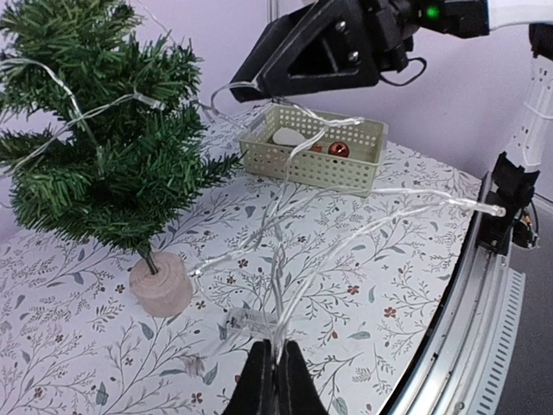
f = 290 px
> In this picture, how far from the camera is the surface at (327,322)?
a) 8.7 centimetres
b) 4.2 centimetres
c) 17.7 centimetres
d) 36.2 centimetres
d) 36.2 centimetres
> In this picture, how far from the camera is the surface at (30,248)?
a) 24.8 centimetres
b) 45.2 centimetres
b) 45.2 centimetres
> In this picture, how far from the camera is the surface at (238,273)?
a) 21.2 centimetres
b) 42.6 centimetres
b) 42.6 centimetres
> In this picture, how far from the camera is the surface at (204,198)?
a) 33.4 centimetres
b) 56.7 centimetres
b) 56.7 centimetres
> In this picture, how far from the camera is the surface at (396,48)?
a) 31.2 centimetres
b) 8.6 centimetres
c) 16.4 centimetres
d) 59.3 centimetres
c) 16.4 centimetres
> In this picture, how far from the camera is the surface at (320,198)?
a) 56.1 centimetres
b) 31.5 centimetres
a) 56.1 centimetres
